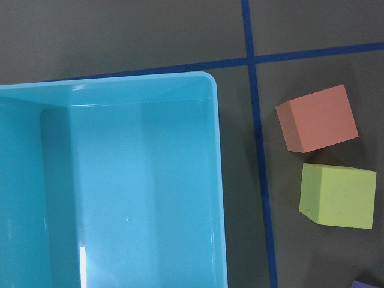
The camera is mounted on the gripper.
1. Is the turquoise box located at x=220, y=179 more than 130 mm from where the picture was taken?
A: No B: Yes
B
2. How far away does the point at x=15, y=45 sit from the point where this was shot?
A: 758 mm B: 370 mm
B
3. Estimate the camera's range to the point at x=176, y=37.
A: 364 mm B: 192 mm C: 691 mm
A
